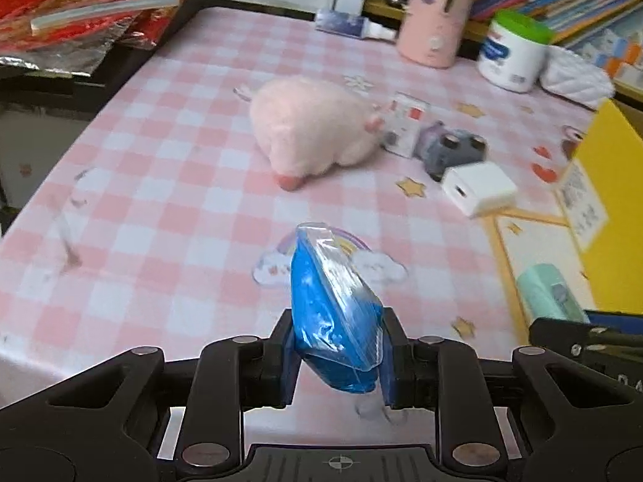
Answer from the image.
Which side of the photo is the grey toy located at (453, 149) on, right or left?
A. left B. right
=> B.
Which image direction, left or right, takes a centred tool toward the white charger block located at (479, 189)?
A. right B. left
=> A.
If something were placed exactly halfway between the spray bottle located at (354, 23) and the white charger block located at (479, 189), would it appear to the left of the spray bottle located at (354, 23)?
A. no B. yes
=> A.
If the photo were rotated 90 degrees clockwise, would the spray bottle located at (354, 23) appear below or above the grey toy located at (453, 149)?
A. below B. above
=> B.
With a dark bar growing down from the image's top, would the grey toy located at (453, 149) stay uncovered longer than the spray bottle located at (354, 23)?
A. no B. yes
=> B.
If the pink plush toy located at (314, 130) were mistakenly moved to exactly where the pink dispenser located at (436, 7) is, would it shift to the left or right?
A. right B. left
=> A.
